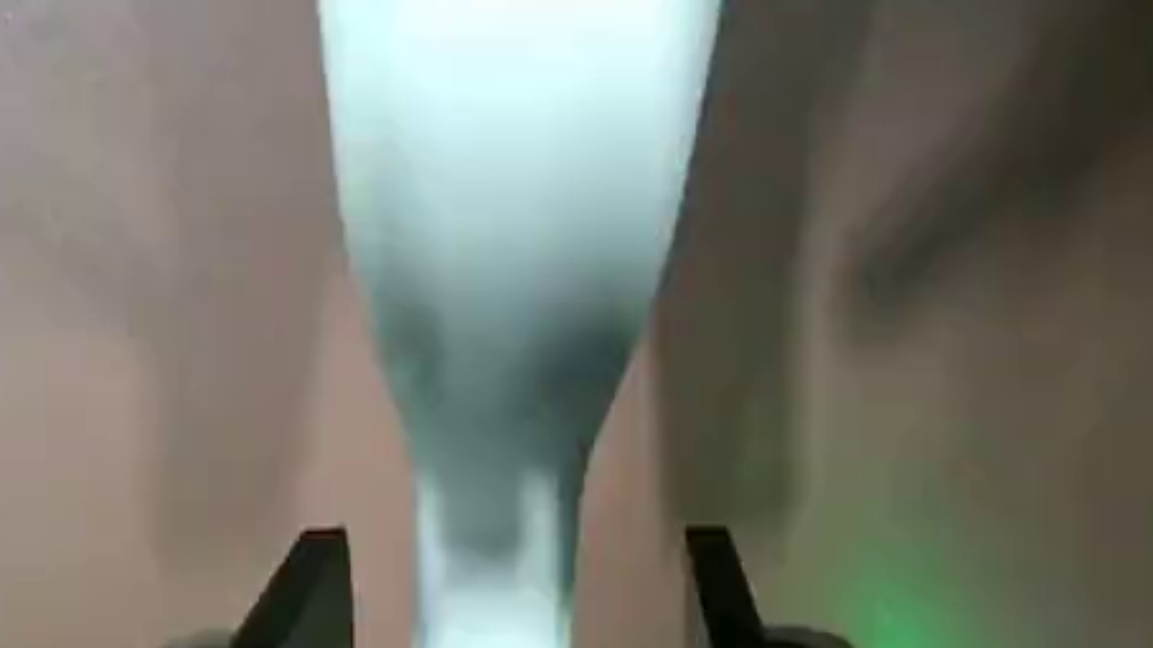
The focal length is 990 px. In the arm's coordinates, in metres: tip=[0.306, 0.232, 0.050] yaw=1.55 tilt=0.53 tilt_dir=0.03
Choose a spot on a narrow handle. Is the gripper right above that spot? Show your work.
Narrow handle: at (491, 621)
Going straight down, the gripper lands at: (523, 564)
Offset right in the image ~ -0.003 m
Offset up in the image ~ 0.011 m, ignoring height (the point only appears below the landing spot because of the viewpoint)
Image right, in the arm's axes = (cos(yaw), sin(yaw)) = (cos(1.55), sin(1.55)) = (0.021, 1.000)
Image up, in the arm's axes = (-sin(yaw), cos(yaw)) = (-1.000, 0.021)
Move = offset right * image right + offset up * image up = -0.003 * (0.021, 1.000) + 0.011 * (-1.000, 0.021) = (-0.011, -0.003) m
Goal = tip + move = (0.306, 0.232) + (-0.011, -0.003) = (0.295, 0.229) m
Distance to move = sqrt((-0.011)**2 + (-0.003)**2) = 0.011 m
Lined up (within 0.02 m)? 0.011 < 0.02, so yes
